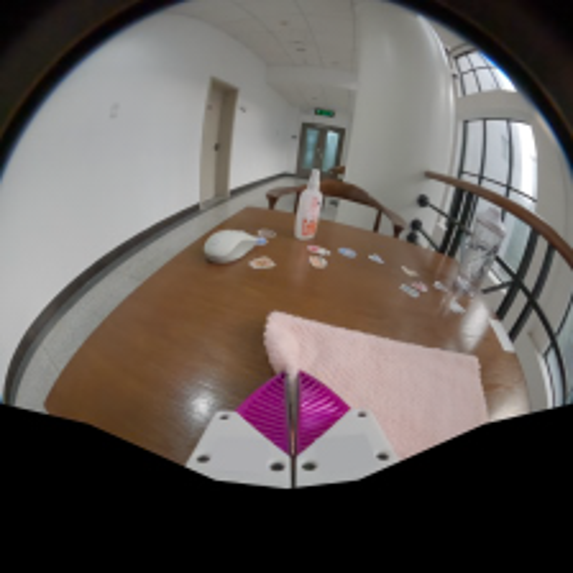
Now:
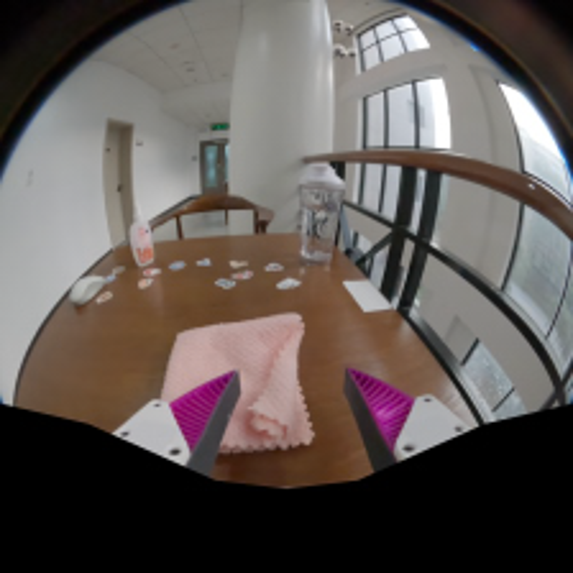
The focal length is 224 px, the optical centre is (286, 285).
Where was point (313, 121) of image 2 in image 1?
[437, 138]
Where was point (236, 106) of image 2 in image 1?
[364, 99]
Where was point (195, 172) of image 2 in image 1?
[293, 151]
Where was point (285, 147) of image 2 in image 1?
[410, 155]
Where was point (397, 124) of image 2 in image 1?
[494, 157]
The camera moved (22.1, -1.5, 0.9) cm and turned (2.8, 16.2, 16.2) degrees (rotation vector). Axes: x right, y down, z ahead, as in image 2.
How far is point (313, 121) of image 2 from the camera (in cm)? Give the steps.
Same point in image 1: (437, 138)
Lens distortion: too large to triangulate
Depth ≈ 124.3 cm
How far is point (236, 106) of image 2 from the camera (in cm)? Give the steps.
Same point in image 1: (364, 99)
Lens distortion: too large to triangulate
Depth ≈ 124.8 cm
